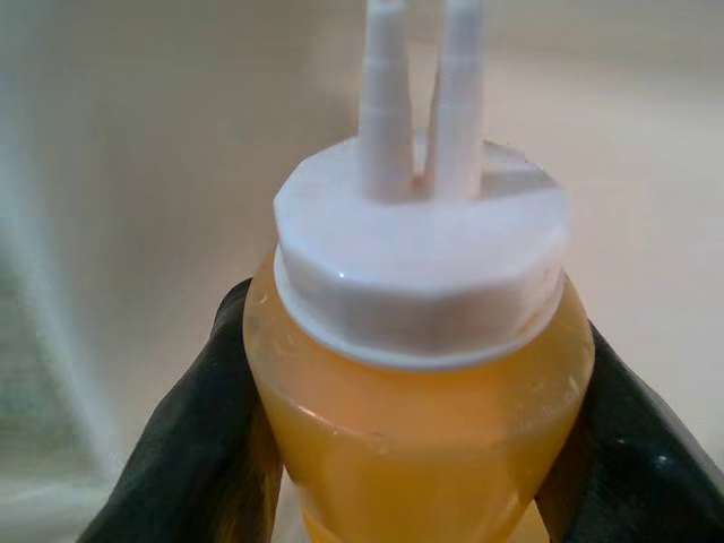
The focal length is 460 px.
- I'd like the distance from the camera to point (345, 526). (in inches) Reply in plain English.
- In this image, the depth of point (345, 526) is roughly 3 in.
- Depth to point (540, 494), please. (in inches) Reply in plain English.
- Seen from the camera, point (540, 494) lies at a depth of 3 in.
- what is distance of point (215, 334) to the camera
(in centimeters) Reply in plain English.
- The distance from the camera to point (215, 334) is 7 cm.
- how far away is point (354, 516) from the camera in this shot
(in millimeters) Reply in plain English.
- The distance from the camera to point (354, 516) is 64 mm.
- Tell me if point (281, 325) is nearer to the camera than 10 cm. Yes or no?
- yes
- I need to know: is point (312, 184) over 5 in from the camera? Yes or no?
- no
